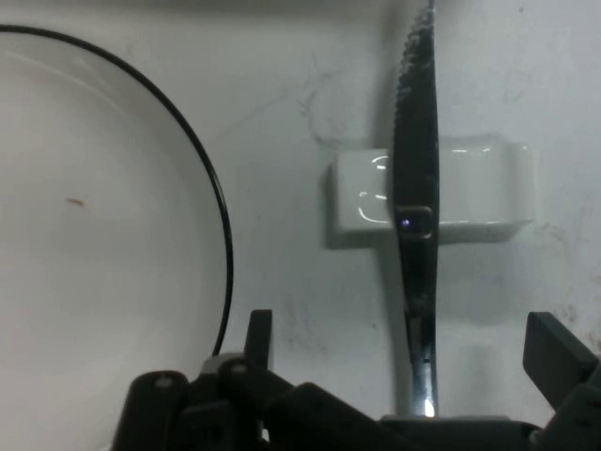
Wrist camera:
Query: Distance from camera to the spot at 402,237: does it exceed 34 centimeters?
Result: no
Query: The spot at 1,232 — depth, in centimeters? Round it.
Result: roughly 23 centimeters
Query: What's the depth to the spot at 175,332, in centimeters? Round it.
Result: roughly 22 centimeters
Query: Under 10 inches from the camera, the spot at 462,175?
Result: yes
